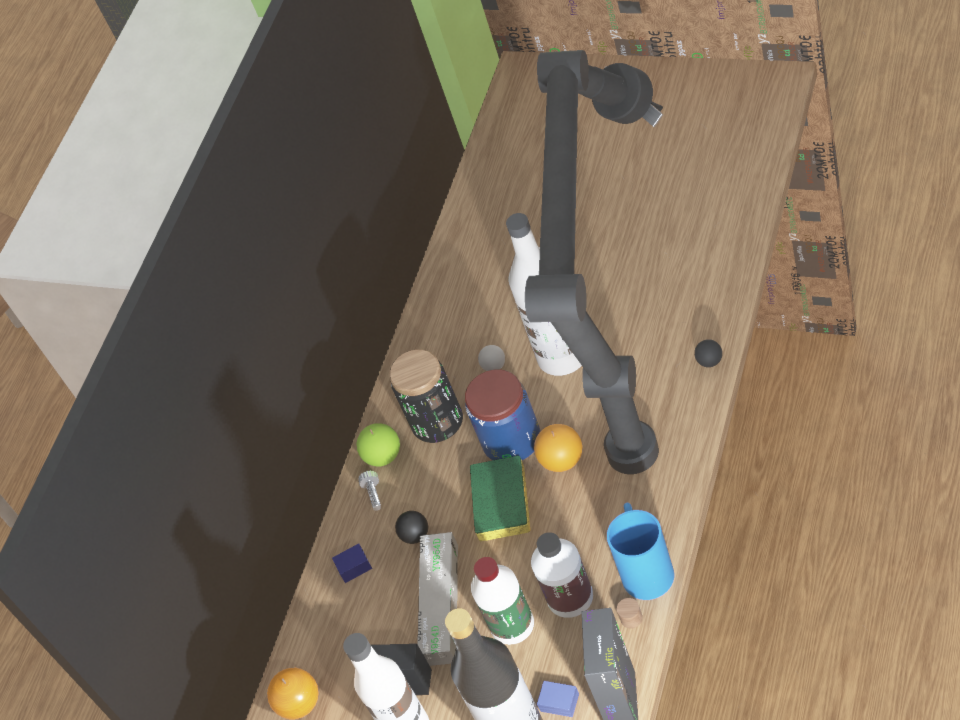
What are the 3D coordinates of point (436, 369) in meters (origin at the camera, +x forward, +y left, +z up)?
(2.458, 0.060, -0.013)

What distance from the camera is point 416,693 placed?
7.574 feet

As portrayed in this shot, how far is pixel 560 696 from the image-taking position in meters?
2.238

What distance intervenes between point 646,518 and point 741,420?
1.094 meters

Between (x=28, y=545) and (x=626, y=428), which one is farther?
(x=626, y=428)

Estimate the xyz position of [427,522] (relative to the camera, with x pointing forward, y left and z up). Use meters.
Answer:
(2.443, 0.073, -0.225)

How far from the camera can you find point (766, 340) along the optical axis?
11.235ft

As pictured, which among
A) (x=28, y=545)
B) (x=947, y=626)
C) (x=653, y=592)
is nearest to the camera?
(x=28, y=545)

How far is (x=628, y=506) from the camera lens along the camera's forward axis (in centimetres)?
229.5

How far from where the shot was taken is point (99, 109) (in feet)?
10.787

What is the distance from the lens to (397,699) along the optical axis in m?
2.182

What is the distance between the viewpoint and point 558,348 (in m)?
2.518

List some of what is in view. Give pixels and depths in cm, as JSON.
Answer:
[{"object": "cylinder", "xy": [629, 613], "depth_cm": 227.9}, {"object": "box", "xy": [608, 666], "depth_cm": 207.8}]

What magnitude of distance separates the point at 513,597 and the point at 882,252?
153.2cm

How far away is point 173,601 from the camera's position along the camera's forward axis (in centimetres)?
244.4

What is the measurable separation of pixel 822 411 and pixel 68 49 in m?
2.236

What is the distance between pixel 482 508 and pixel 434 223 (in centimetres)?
88.5

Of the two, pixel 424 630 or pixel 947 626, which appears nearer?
pixel 424 630
